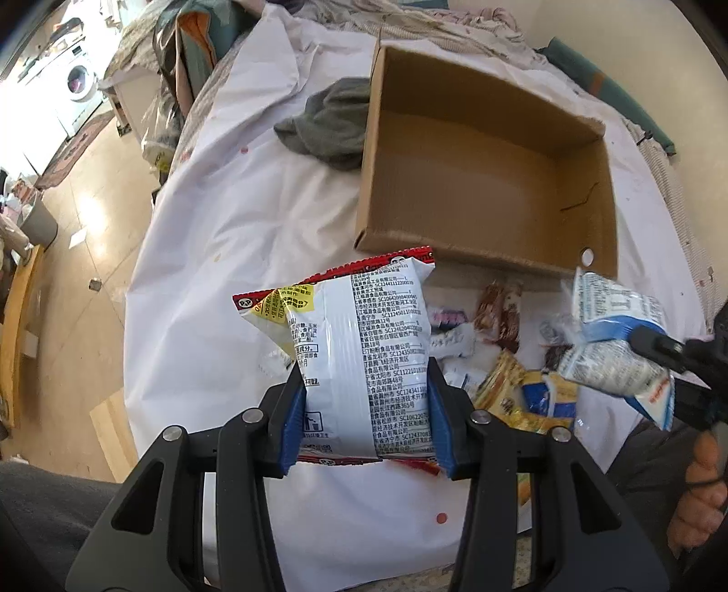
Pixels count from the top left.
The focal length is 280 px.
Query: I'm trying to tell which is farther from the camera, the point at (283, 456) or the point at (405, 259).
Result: Farther: the point at (405, 259)
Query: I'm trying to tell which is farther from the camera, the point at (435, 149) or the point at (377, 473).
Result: The point at (435, 149), it's more distant.
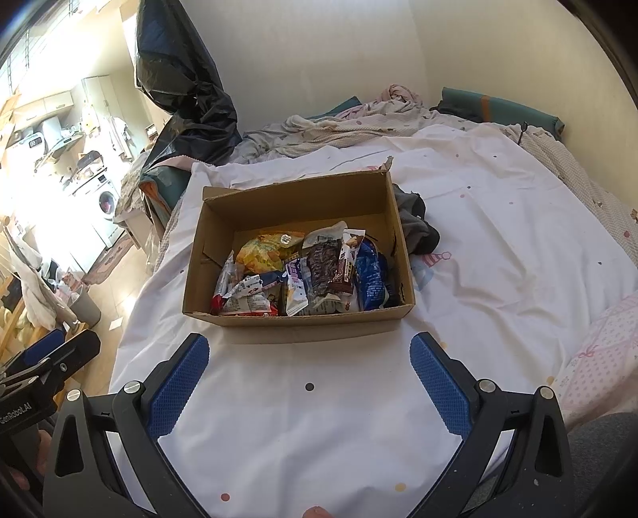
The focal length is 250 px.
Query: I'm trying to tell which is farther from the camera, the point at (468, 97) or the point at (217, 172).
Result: Farther: the point at (468, 97)
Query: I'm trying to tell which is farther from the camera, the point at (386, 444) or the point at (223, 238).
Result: The point at (223, 238), it's more distant.
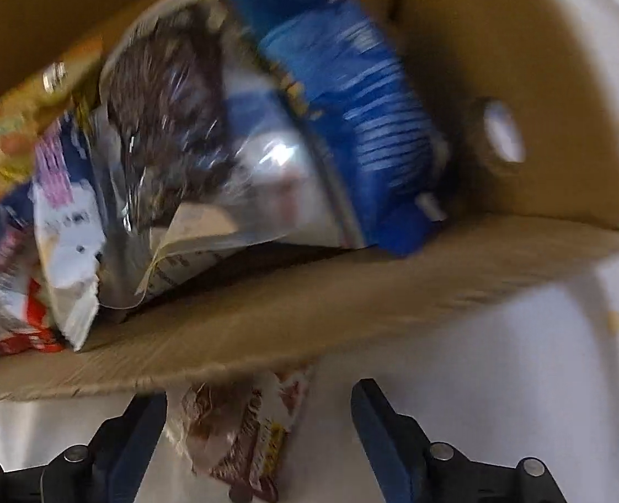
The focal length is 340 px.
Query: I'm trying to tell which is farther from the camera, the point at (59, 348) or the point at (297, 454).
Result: Farther: the point at (297, 454)
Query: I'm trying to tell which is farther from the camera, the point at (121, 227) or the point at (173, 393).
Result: The point at (173, 393), it's more distant.
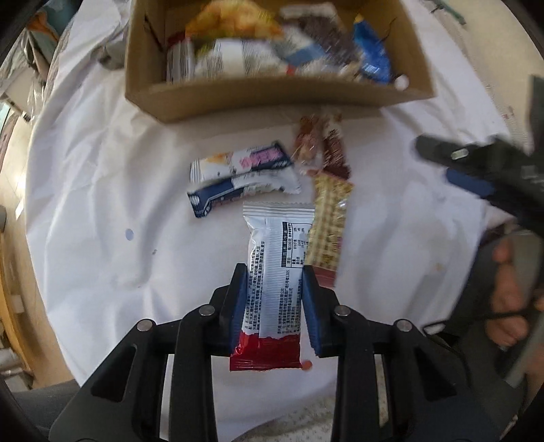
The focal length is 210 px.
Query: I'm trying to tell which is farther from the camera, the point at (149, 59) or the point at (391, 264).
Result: The point at (391, 264), it's more distant.
